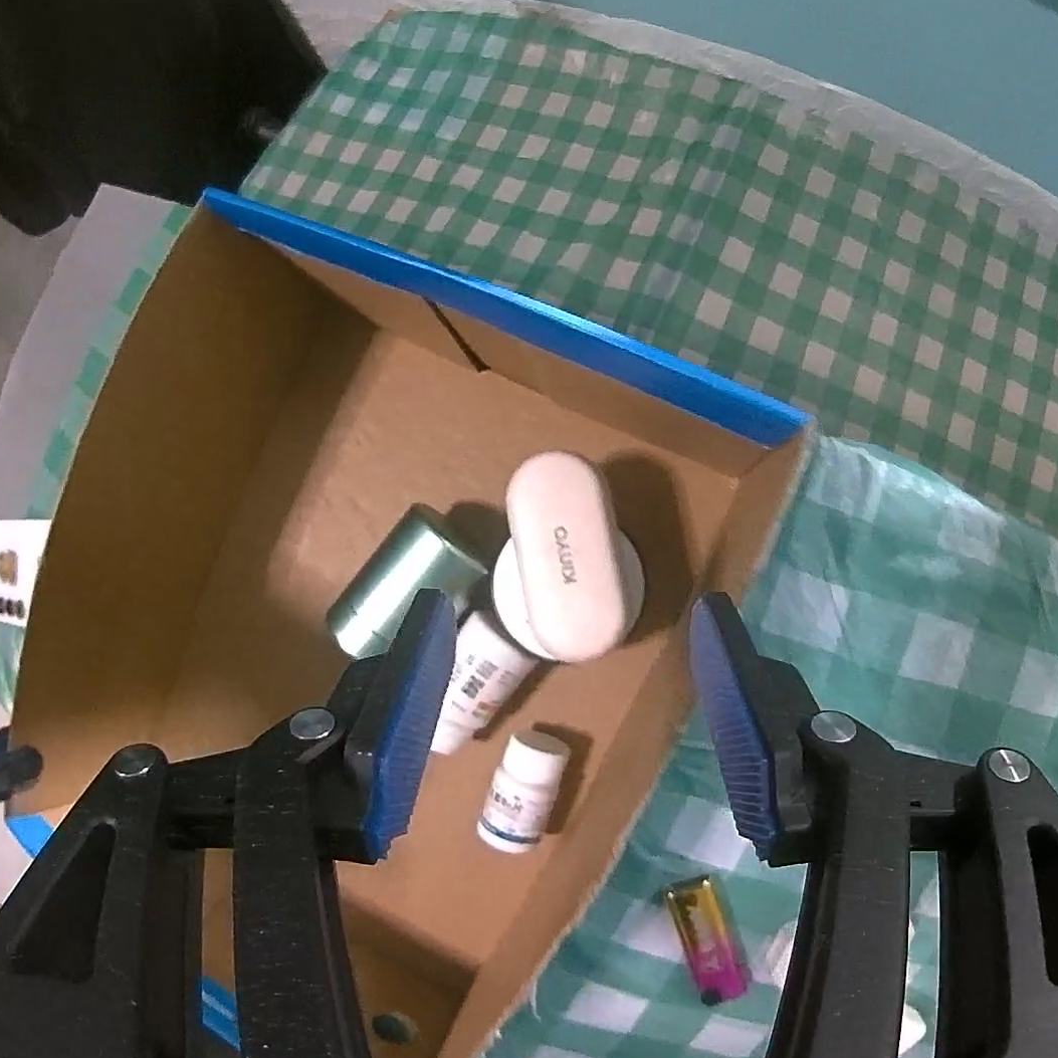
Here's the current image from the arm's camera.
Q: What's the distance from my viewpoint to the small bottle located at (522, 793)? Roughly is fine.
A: Its depth is about 22 centimetres.
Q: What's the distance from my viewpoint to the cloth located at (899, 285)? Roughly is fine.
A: Its depth is about 61 centimetres.
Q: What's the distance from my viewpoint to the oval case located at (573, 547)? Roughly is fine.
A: Its depth is about 21 centimetres.
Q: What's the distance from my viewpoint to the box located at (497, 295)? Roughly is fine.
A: Its depth is about 16 centimetres.
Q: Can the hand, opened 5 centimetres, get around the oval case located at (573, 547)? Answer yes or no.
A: yes
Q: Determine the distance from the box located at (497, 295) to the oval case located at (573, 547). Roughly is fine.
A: That's roughly 9 centimetres.
